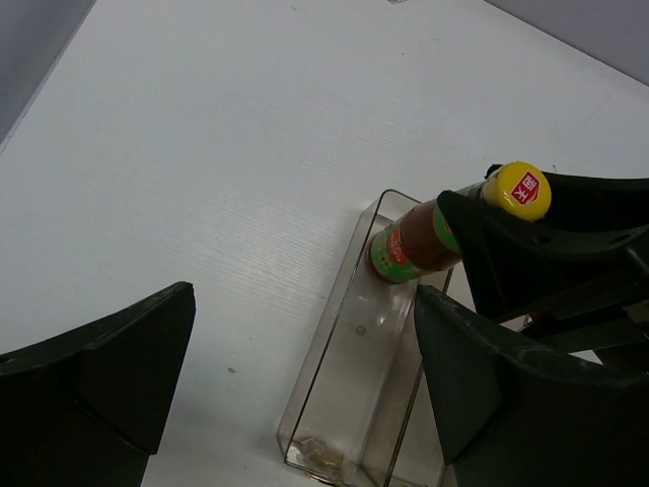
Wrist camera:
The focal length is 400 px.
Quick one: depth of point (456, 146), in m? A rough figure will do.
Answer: 0.43 m
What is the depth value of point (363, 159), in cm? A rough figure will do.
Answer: 40 cm
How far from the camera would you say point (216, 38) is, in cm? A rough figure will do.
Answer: 39 cm
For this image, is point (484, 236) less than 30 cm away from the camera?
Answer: yes
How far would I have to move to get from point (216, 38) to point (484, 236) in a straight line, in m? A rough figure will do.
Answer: 0.33 m
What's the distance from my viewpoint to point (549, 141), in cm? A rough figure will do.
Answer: 45 cm
